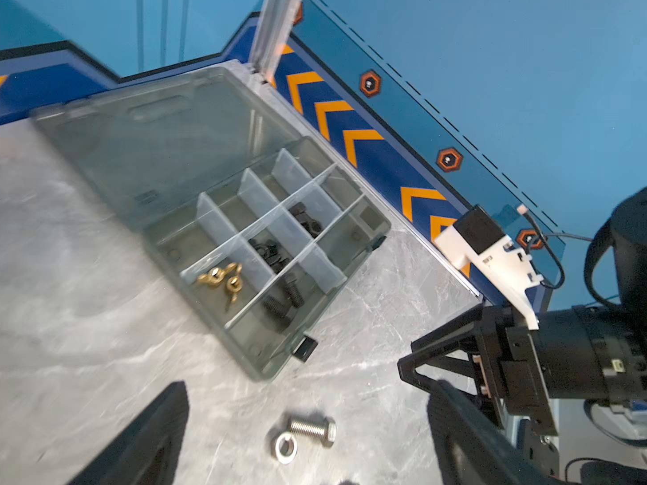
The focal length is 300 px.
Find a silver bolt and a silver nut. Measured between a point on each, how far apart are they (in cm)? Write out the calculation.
Silver bolt: pixel (321, 430), depth ≈ 32.2 cm
Silver nut: pixel (286, 443), depth ≈ 30.9 cm
Offset across the image ≈ 3.8 cm
Depth offset = 32.2 − 30.9 = 1.3 cm
Distance = √(offset across the image² + depth offset²) = √(3.8² + 1.3²) = 4.0 cm
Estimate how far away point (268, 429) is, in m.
0.308
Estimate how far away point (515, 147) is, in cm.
48.6
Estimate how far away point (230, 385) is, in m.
0.312
